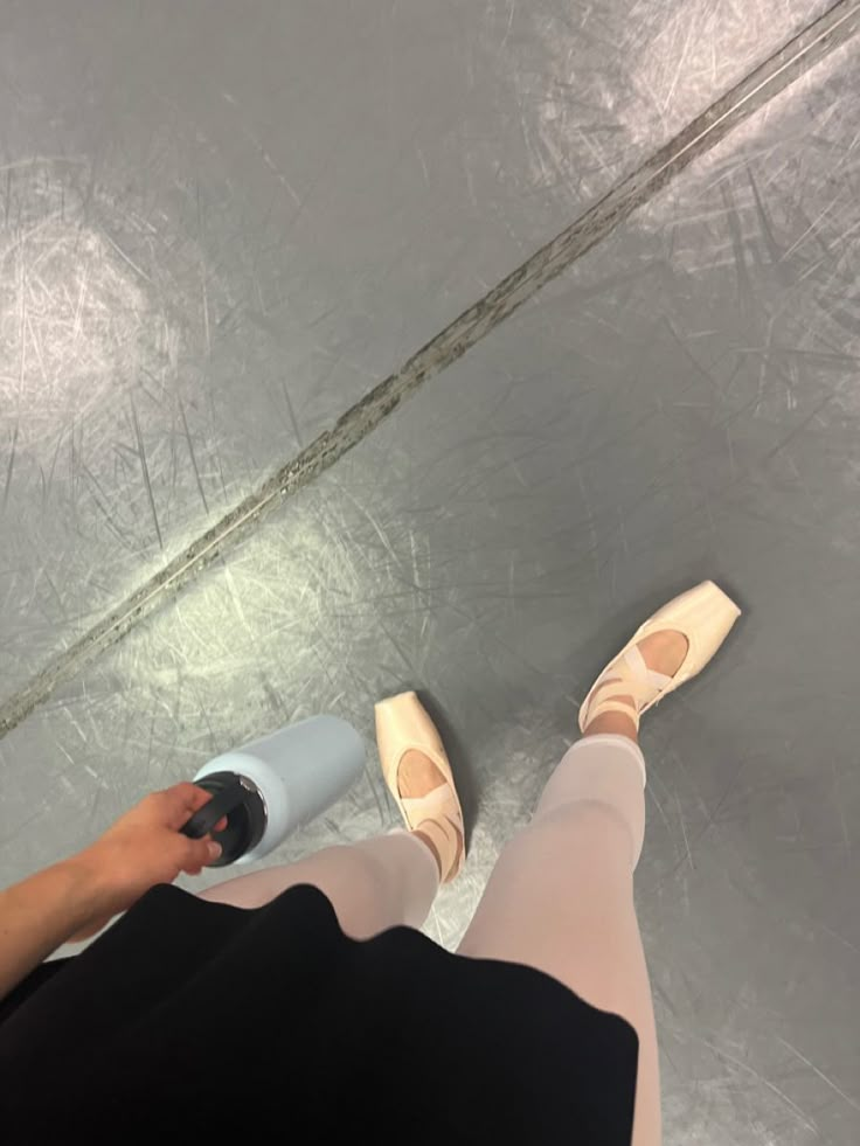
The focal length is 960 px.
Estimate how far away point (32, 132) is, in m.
1.100
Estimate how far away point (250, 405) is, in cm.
107.3
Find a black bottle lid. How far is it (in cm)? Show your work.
Location: (236, 813)
Edge pixels: (228, 772), (231, 862)
Size in the image = sqrt((231 - 228)**2 + (862 - 772)**2) = 90 px
Actual size ~ 8.0 cm
Depth = focal length * actual size / size in the image = 960 * 8.0 / 90 = 85.3 cm
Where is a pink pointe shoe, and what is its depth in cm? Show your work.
Location: (436, 803)
Edge pixels: (392, 697), (457, 873)
Size in the image = sqrt((457 - 392)**2 + (873 - 697)**2) = 188 px
Actual size ~ 20.1 cm
Depth = focal length * actual size / size in the image = 960 * 20.1 / 188 = 102.6 cm
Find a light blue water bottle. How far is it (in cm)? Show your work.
Location: (276, 786)
Edge pixels: (192, 835), (355, 733)
Size in the image = sqrt((355 - 192)**2 + (835 - 733)**2) = 192 px
Actual size ~ 18.5 cm
Depth = focal length * actual size / size in the image = 960 * 18.5 / 192 = 92.5 cm
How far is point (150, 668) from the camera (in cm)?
111.1
